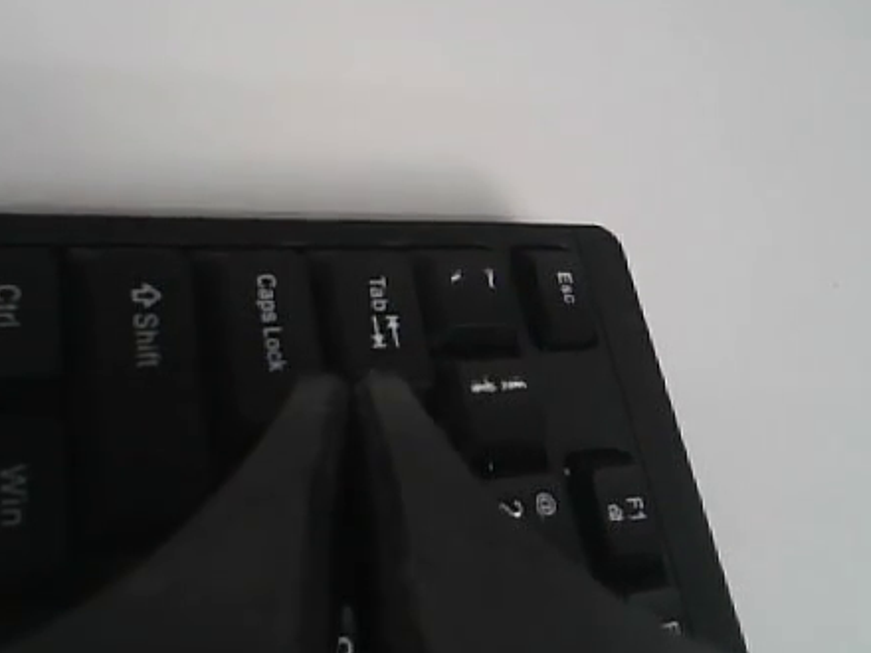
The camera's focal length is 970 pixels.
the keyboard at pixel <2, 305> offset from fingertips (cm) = left by 4.6, up by 1.7, forward by 1.8
